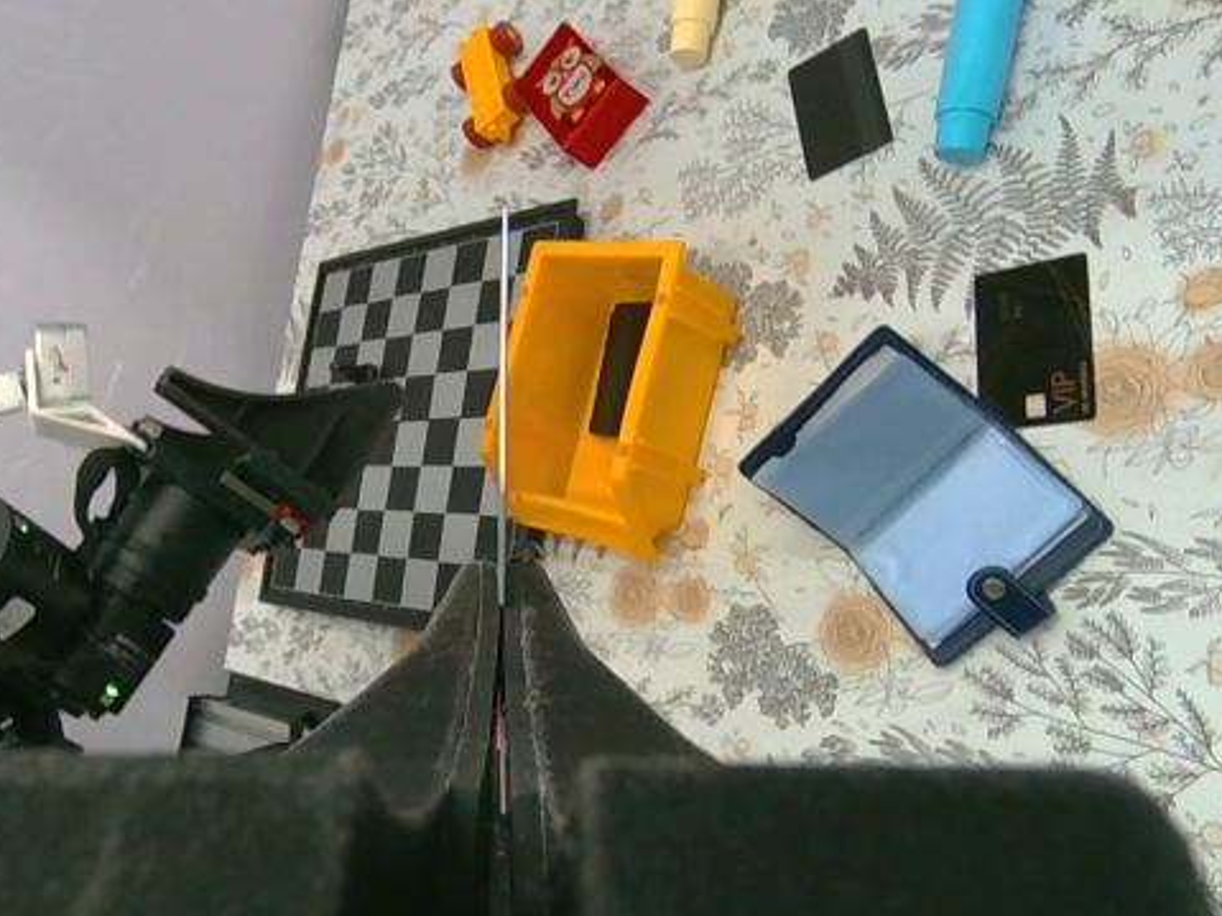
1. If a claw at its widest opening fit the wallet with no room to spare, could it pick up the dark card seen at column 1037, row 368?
yes
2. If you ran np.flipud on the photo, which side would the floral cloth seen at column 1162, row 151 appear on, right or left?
right
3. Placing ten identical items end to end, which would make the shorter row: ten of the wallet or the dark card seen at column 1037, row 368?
the dark card
